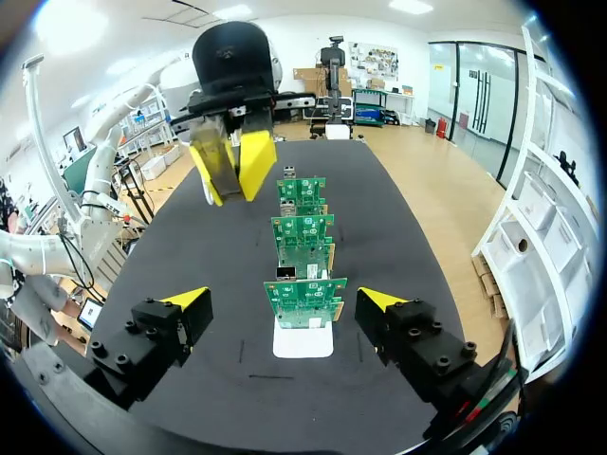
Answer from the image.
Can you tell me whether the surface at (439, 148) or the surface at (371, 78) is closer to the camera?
surface at (439, 148)
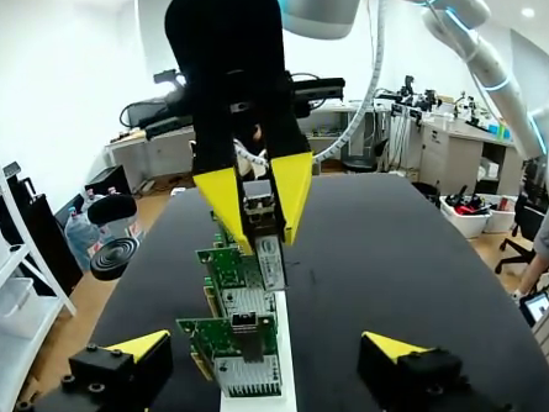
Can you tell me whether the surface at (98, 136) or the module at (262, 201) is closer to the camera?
module at (262, 201)
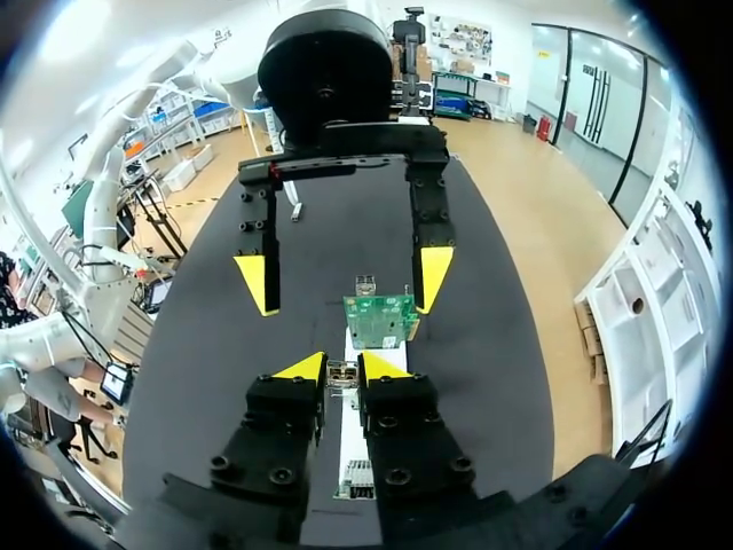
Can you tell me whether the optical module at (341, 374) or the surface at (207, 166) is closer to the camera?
optical module at (341, 374)
